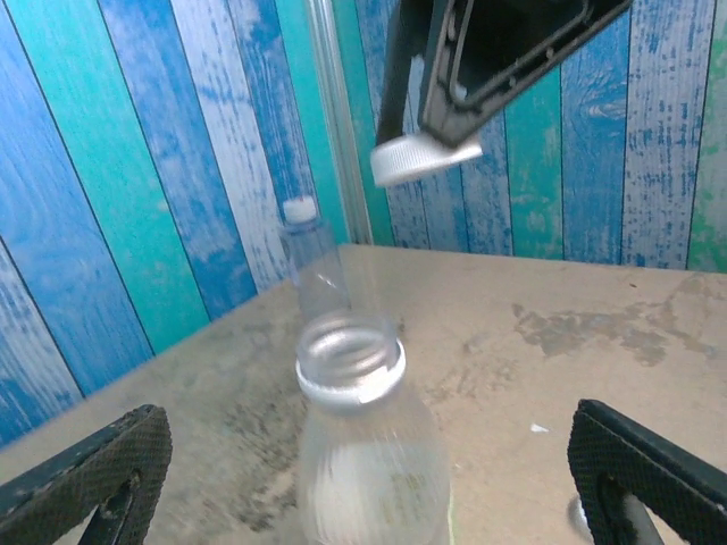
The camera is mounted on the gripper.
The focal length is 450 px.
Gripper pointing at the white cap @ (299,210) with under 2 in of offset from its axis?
no
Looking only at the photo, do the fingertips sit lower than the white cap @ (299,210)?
Yes.
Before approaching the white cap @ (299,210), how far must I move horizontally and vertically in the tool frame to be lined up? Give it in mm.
It's 69 mm left and 74 mm down.
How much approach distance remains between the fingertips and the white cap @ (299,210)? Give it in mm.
The white cap @ (299,210) is 356 mm ahead.
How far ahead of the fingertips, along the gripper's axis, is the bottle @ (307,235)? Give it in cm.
Still 34.9 cm.
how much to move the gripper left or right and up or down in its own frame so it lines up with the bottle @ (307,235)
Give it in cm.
It's 6.2 cm left and 9.8 cm down in the gripper's frame.
